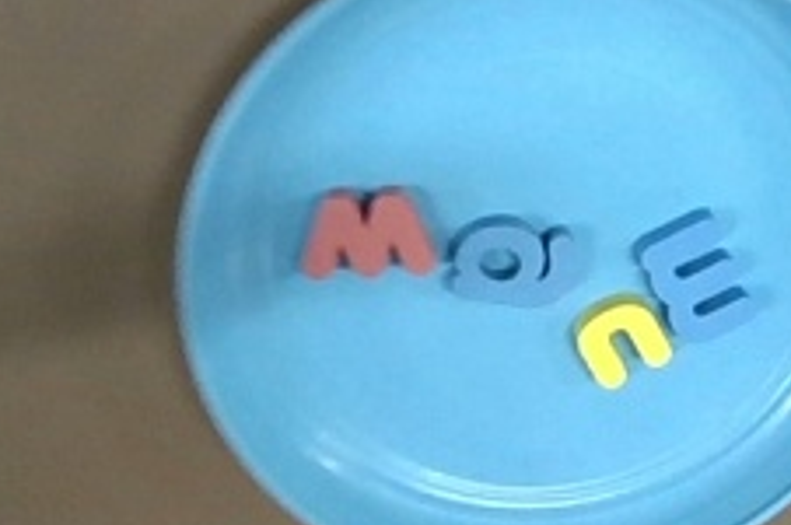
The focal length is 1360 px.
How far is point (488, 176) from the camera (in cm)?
36.0
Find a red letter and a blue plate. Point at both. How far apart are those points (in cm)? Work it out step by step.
Red letter: pixel (376, 229), depth ~ 35.6 cm
Blue plate: pixel (579, 89), depth ~ 35.3 cm
Offset in the image plane ~ 6.4 cm
Depth offset = 35.6 - 35.3 = 0.3 cm
Total distance = sqrt(offset in the image plane**2 + depth offset**2) = sqrt(6.4**2 + 0.3**2) = 6.4 cm
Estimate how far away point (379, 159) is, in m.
0.355
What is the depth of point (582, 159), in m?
0.361
